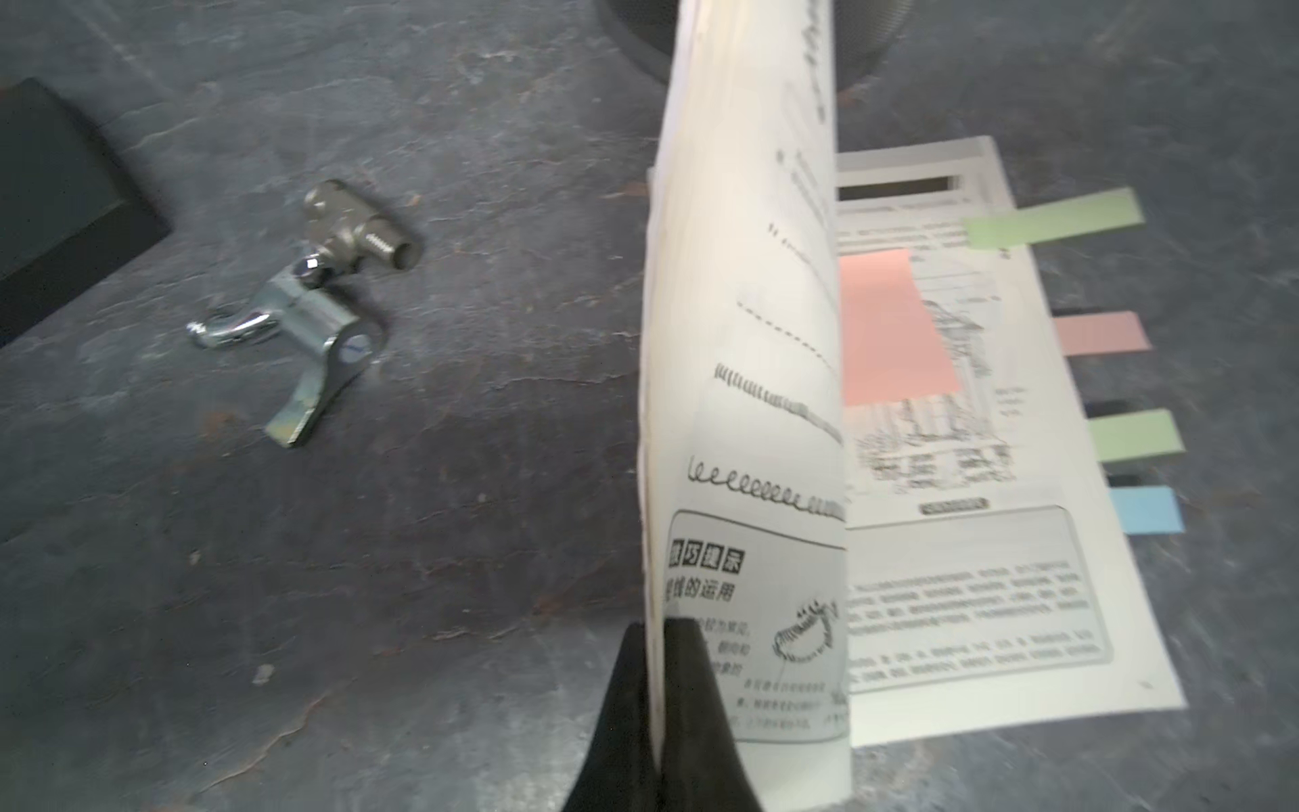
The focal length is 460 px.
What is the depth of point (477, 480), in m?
0.212
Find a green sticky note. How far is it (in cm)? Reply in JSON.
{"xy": [1134, 435], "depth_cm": 21.9}
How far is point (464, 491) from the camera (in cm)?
21.0
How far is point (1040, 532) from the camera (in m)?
0.203
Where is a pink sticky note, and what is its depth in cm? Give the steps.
Pixel: (895, 353)
Opposite edges: (883, 252), (902, 399)
Size in the image = √((902 − 883)² + (399 − 252)²) = 148 px
True size ≈ 7.4 cm
Depth = focal length × true size / size in the image = 460 × 7.4 / 148 = 23.0 cm
